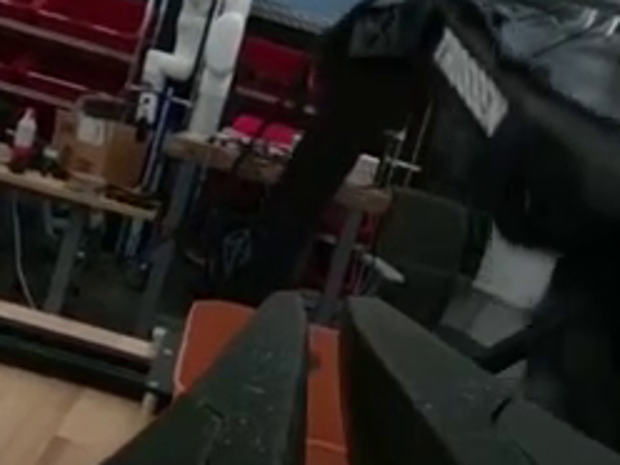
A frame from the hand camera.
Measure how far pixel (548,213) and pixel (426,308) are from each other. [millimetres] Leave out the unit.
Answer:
3047
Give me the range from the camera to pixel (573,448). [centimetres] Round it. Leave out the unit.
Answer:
7
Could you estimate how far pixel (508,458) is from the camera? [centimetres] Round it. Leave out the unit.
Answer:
6
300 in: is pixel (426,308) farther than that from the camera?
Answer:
No.
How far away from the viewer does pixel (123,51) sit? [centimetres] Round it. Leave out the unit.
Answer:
338
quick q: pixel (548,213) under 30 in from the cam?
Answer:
Yes.
